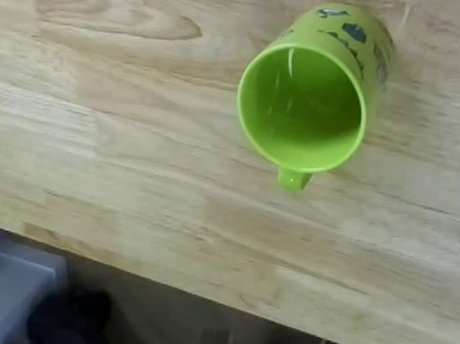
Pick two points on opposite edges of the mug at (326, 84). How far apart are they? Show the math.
Actual span ≈ 12.5 cm
Endpoints: (255, 149), (388, 30)
Span in the image = sqrt((388 - 255)^2 + (149 - 30)^2) = 178 px
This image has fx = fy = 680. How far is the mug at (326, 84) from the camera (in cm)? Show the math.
Depth = focal length * actual span / span in the image = 680 * 12.5 / 178 = 47.8 cm
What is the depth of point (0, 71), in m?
0.605
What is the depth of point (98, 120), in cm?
59.9
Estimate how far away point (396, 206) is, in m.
0.557
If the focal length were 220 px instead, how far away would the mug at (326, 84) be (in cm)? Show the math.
Depth = focal length * actual span / span in the image = 220 * 12.5 / 178 = 15.4 cm
